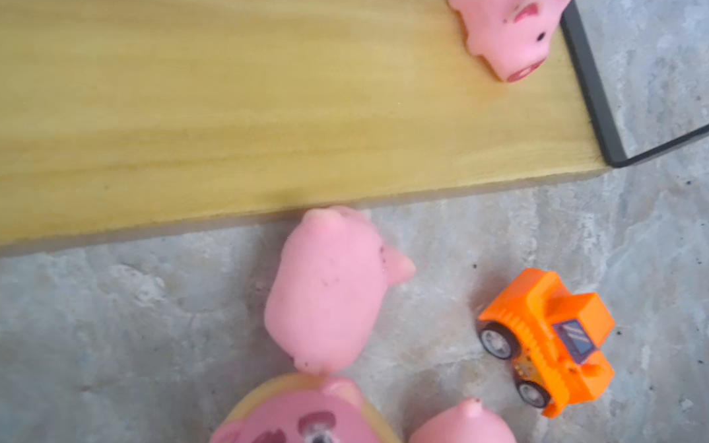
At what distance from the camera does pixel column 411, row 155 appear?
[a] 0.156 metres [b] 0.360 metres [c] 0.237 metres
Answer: a
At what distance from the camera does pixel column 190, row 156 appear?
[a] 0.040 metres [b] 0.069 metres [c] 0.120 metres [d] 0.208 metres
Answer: c
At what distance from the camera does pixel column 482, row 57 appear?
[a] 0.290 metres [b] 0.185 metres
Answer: b
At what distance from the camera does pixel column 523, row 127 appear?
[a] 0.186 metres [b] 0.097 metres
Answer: a
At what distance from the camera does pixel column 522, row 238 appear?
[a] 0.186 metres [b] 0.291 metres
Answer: a
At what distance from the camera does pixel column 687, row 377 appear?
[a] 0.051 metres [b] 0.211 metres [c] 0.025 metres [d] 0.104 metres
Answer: b
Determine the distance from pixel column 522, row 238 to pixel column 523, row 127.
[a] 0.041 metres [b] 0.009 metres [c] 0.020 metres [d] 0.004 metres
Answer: a
